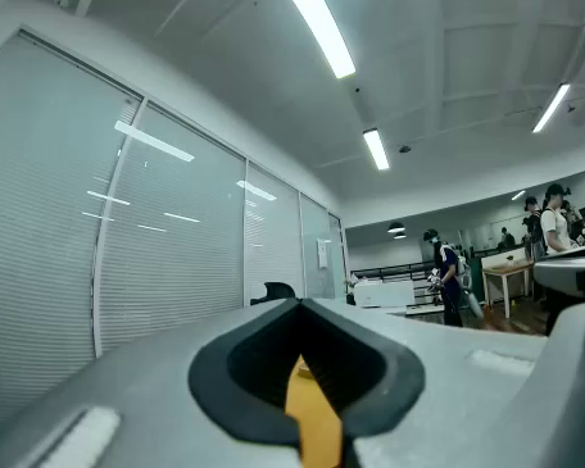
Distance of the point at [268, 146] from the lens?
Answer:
219.6 centimeters
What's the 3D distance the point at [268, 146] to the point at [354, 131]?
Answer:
171.8 centimeters
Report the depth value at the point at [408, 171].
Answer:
363.1 centimeters
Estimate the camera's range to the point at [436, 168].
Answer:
333.0 centimeters
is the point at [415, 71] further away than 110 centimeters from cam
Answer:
Yep
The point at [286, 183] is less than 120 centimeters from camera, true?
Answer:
Nope
